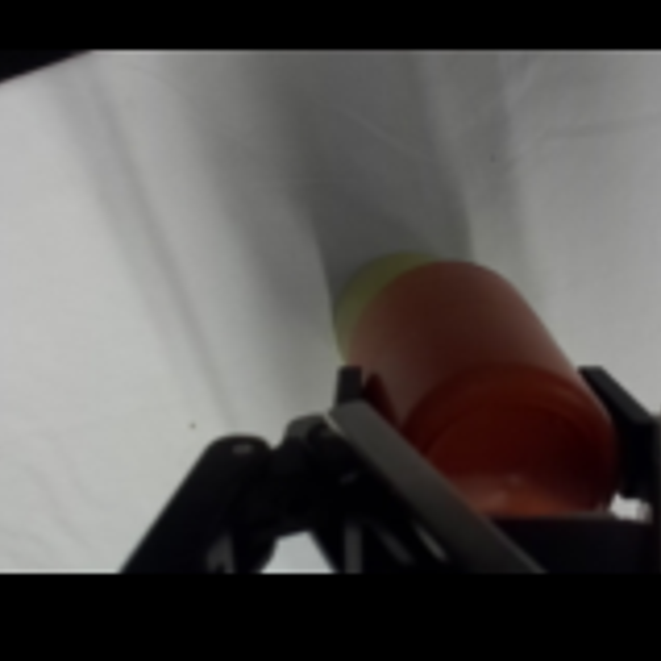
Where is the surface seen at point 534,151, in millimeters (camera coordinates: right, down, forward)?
(101, -89, 240)

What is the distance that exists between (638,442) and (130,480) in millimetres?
269

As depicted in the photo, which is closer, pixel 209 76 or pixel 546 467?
pixel 546 467

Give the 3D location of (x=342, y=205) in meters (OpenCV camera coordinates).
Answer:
(0.007, -0.063, 0.251)

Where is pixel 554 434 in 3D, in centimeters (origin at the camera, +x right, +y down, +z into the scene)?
(5.1, 2.4, 11.1)

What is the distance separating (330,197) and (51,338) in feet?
0.54

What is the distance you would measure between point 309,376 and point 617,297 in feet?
0.56

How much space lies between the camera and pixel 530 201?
0.25m

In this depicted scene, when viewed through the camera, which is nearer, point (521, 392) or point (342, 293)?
point (521, 392)

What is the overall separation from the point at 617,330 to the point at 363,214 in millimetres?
153

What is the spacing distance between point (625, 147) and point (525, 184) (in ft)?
0.17

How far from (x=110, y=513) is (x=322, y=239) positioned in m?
0.20

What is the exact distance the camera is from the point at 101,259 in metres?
0.26

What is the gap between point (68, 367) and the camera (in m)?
0.28

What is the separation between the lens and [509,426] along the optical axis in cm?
11.1

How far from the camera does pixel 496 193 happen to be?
9.69 inches

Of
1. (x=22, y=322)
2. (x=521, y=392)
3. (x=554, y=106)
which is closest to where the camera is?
(x=521, y=392)

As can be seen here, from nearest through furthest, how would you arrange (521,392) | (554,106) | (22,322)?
1. (521,392)
2. (554,106)
3. (22,322)

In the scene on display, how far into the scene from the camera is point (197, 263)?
263mm

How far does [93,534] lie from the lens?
0.31 metres

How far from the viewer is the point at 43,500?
306mm

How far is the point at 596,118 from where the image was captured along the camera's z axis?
23.4 centimetres

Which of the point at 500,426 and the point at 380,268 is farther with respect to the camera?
the point at 380,268
